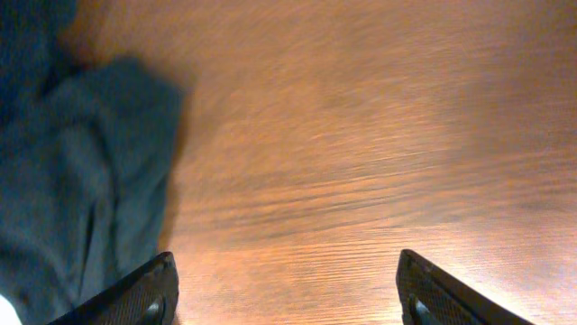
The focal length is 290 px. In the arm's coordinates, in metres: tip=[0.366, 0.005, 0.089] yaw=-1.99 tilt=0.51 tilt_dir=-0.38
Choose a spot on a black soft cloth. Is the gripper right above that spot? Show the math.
Black soft cloth: pixel (88, 120)
Going straight down, the gripper lands at: (291, 222)
Error right in the picture ≈ -0.120 m
Error up in the picture ≈ 0.063 m
Picture right, in the arm's axes = (cos(yaw), sin(yaw)) = (cos(-1.99), sin(-1.99)) = (-0.407, -0.913)
Picture up, in the arm's axes = (-sin(yaw), cos(yaw)) = (0.913, -0.407)
Move = error right × picture right + error up × picture up = -0.120 × (-0.407, -0.913) + 0.063 × (0.913, -0.407) = (0.106, 0.084) m
Goal = tip + move = (0.366, 0.005) + (0.106, 0.084) = (0.472, 0.089) m
Length of the move = √(0.106² + 0.084²) = 0.135 m
Lined up (within 0.02 m)? 0.135 ≥ 0.02, so no
